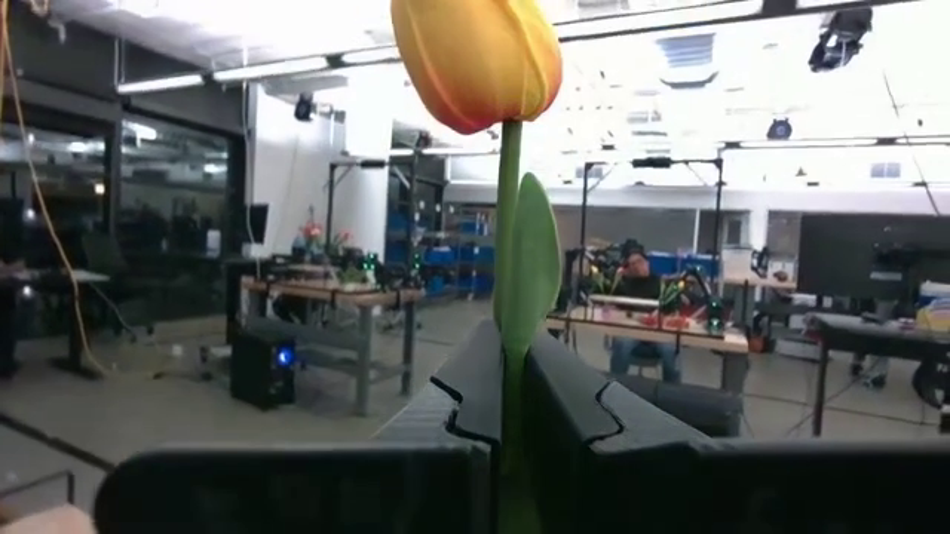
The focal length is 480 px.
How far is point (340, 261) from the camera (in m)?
3.666
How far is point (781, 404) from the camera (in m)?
3.838
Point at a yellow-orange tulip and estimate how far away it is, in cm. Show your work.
Pixel: (480, 51)
Edge pixels: (405, 66), (560, 66)
Span in the image = 560 - 405 = 155 px
Real span ~ 3.0 cm
Depth = focal length * real span / span in the image = 480 * 3.0 / 155 = 9.3 cm
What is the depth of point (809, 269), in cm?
249.4
